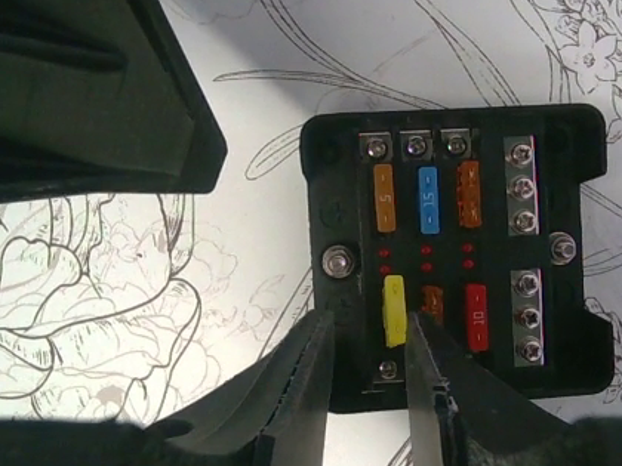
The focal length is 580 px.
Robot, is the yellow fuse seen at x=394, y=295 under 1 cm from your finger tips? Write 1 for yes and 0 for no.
0
